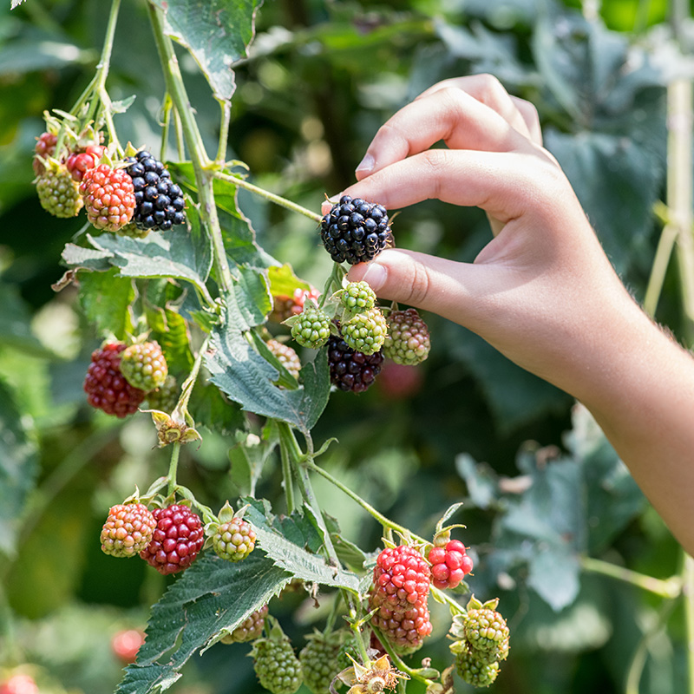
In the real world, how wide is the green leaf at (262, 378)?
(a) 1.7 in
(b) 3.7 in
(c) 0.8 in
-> (a) 1.7 in
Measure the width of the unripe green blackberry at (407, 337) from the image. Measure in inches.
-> 0.6 in
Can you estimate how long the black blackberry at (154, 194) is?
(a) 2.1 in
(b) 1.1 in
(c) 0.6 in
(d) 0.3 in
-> (b) 1.1 in
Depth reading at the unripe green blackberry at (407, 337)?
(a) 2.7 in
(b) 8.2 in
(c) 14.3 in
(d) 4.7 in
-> (c) 14.3 in
